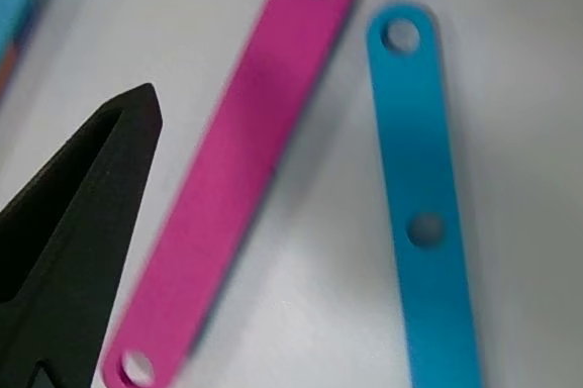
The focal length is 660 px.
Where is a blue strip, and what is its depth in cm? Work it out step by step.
Location: (416, 165)
Endpoints: (392, 233), (460, 224)
Size in the image = sqrt((460 - 392)^2 + (233 - 224)^2) = 69 px
Real size: about 1.7 cm
Distance = focal length * real size / size in the image = 660 * 1.7 / 69 = 16.3 cm
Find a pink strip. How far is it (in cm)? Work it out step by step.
Location: (303, 15)
Endpoints: (194, 156), (267, 190)
Size in the image = sqrt((267 - 194)^2 + (190 - 156)^2) = 81 px
Real size: about 2.1 cm
Distance = focal length * real size / size in the image = 660 * 2.1 / 81 = 17.1 cm
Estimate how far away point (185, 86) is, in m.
0.18
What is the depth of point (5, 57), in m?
0.18
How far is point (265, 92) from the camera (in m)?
0.17
